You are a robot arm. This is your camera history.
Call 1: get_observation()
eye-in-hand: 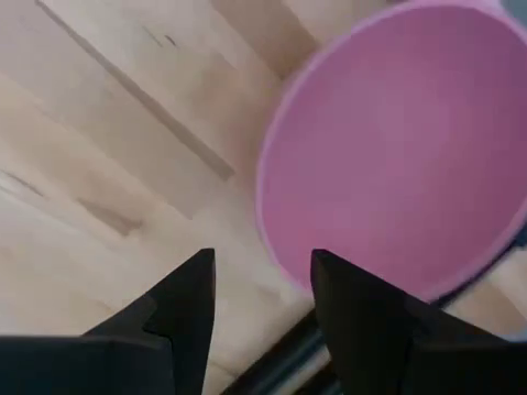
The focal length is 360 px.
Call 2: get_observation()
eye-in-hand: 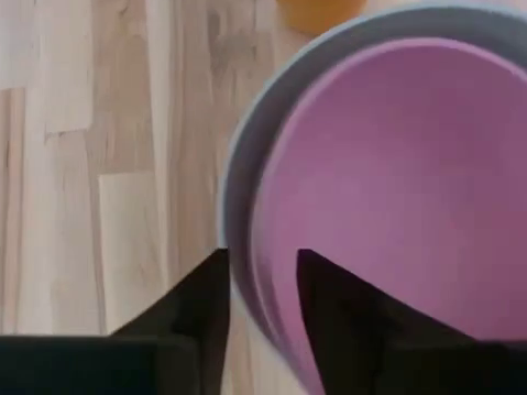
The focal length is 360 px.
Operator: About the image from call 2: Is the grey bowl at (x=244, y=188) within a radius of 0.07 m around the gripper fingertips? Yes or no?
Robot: yes
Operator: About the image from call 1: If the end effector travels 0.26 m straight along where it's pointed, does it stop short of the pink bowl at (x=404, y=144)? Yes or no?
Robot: no
